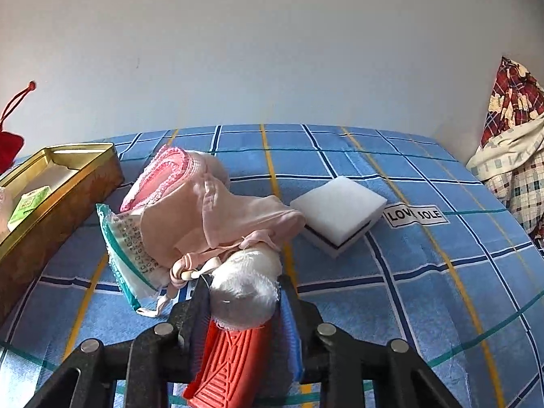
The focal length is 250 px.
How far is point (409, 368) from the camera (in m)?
0.051
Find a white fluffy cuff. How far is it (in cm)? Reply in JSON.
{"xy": [246, 295], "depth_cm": 10.3}
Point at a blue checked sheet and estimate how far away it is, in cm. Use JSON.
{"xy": [421, 286], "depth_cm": 15.6}
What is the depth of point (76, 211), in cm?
22.3
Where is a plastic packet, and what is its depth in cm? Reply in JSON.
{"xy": [127, 250], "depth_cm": 12.5}
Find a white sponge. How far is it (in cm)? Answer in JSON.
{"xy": [339, 207], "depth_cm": 19.9}
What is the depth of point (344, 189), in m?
0.220
